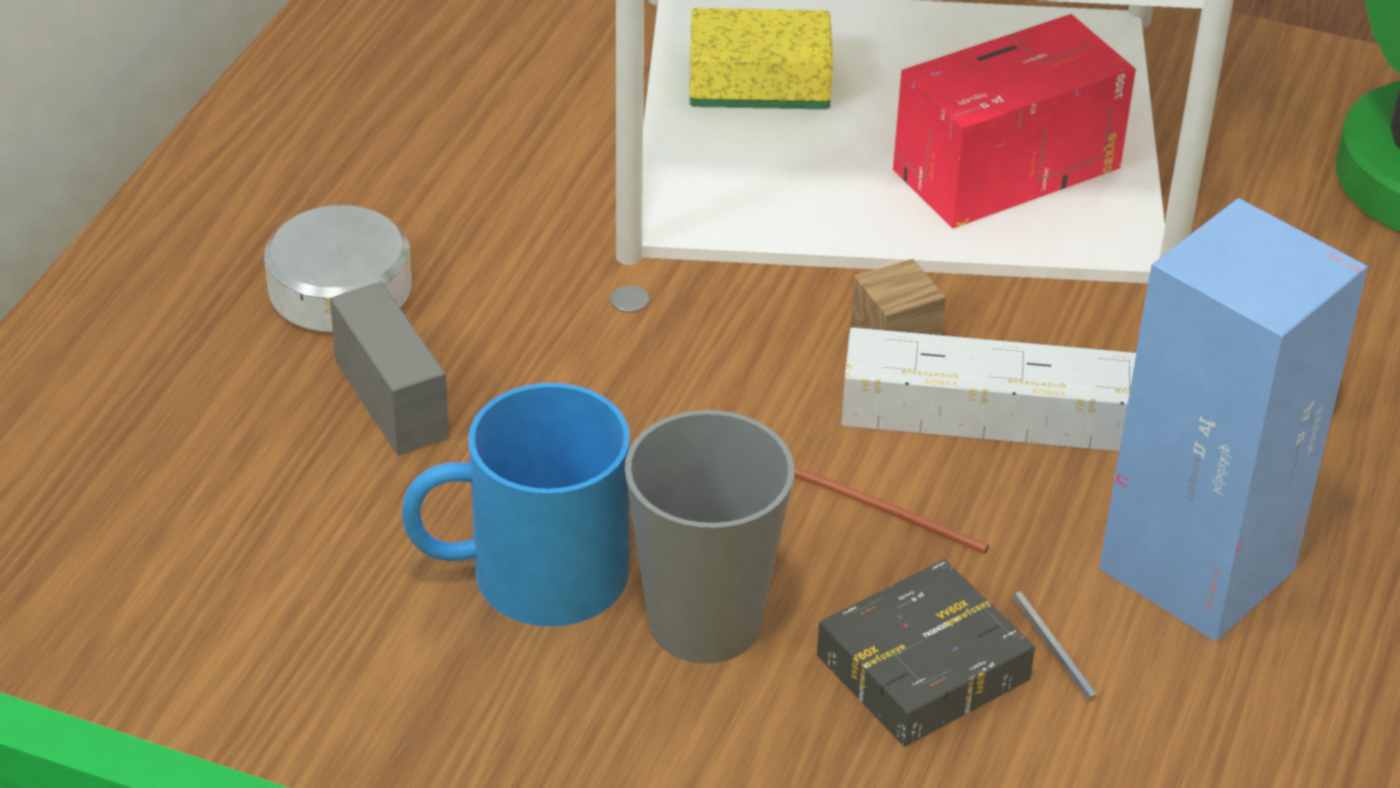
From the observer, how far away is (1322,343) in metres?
1.322

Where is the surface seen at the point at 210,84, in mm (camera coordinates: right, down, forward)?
(-347, -219, 1918)

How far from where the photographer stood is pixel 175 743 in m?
1.356

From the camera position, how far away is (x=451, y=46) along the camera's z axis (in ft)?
5.928

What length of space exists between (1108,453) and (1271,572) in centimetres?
13.3

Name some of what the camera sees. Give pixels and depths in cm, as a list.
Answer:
- box (986, 389): 150.8 cm

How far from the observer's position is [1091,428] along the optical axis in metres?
1.518

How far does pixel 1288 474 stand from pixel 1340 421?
0.187 meters

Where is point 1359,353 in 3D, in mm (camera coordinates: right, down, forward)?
(388, -24, 1594)

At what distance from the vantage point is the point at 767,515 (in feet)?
4.356

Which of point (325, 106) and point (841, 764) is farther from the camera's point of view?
point (325, 106)

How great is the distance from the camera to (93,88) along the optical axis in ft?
5.784

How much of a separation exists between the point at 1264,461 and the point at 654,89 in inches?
22.42

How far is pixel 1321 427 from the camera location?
138.1 cm

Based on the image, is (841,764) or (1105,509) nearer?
(841,764)

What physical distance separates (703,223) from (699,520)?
11.62 inches

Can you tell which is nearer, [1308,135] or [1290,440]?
[1290,440]

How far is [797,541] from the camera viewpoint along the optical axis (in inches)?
57.86
